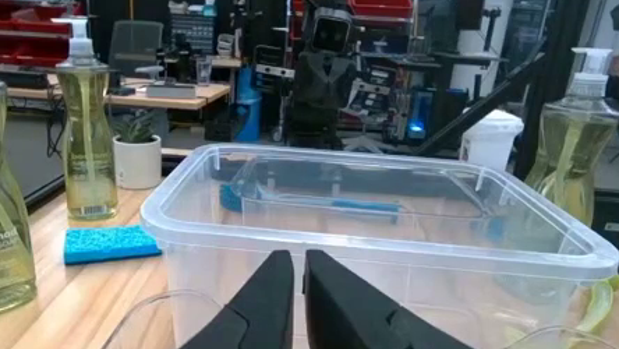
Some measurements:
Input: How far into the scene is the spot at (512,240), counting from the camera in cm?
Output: 32 cm.
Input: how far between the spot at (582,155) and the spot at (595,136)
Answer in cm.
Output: 2 cm.
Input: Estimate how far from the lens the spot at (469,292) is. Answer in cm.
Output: 23 cm.
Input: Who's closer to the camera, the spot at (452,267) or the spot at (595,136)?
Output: The spot at (452,267).
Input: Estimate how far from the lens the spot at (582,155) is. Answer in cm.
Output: 45 cm.
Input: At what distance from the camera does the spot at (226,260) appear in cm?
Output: 23 cm.
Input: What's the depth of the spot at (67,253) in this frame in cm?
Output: 44 cm.
